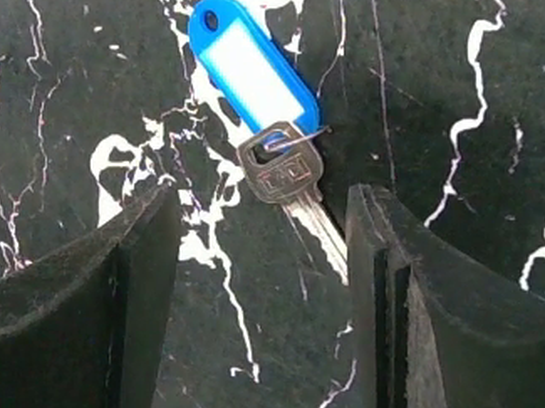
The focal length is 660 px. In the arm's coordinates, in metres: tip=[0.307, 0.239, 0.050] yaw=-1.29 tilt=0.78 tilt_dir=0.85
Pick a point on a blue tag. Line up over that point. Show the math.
Blue tag: at (260, 86)
Going straight down, the gripper lands at: (322, 158)
Error right in the picture ≈ -0.017 m
Error up in the picture ≈ 0.018 m
Picture right, in the arm's axes = (cos(yaw), sin(yaw)) = (cos(-1.29), sin(-1.29)) = (0.277, -0.961)
Picture up, in the arm's axes = (-sin(yaw), cos(yaw)) = (0.961, 0.277)
Move = error right * picture right + error up * picture up = -0.017 * (0.277, -0.961) + 0.018 * (0.961, 0.277) = (0.013, 0.021) m
New position = tip + move = (0.307, 0.239) + (0.013, 0.021) = (0.320, 0.260) m
Length of the move = sqrt(0.013^2 + 0.021^2) = 0.025 m
Lined up already (within 0.02 m)? 0.025 >= 0.02, so no
